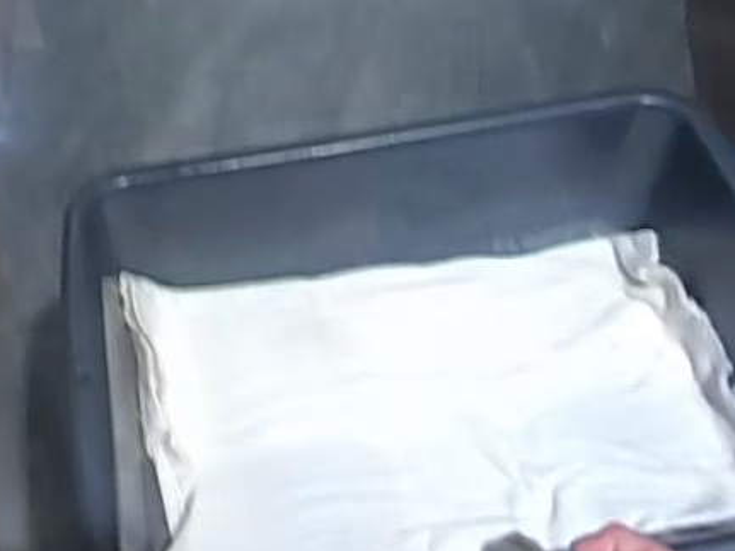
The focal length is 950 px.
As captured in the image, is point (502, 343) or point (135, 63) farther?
point (135, 63)

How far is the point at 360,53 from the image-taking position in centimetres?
164.7

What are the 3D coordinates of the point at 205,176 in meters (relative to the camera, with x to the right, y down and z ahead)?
(-0.127, -0.077, 0.733)

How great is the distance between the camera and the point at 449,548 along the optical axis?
2.352ft

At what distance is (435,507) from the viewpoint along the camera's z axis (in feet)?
2.405

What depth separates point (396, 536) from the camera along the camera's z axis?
724 mm

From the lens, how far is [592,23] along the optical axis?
1.754 metres

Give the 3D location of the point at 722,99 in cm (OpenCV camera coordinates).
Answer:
(63.2, -31.9, 181.4)

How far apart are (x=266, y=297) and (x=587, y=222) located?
29.5 centimetres

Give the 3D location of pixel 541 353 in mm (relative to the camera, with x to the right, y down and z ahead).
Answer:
(139, 63, 811)

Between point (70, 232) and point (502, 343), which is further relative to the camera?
point (502, 343)

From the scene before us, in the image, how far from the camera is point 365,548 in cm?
72.0

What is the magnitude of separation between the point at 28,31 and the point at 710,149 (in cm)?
115.4

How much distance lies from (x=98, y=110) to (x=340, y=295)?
0.844 m

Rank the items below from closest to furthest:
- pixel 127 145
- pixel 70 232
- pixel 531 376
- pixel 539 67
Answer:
pixel 70 232 < pixel 531 376 < pixel 127 145 < pixel 539 67

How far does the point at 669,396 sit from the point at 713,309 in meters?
0.076

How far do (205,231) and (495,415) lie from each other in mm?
272

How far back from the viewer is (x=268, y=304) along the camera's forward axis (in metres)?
0.825

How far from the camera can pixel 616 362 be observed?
81.4 centimetres

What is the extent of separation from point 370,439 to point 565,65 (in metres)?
1.157

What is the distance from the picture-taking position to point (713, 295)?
2.582 feet

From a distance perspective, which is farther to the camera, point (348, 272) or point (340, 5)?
point (340, 5)

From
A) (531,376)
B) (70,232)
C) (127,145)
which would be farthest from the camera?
(127,145)
